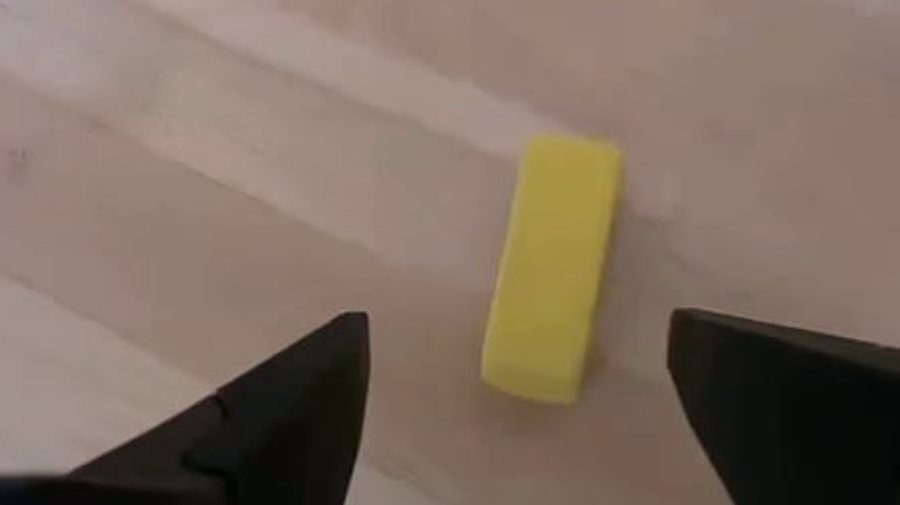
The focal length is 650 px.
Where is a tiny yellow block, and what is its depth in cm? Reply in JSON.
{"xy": [551, 266], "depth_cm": 14.0}
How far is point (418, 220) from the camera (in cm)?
15.5
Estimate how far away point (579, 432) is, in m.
0.148
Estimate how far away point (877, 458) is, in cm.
6.1
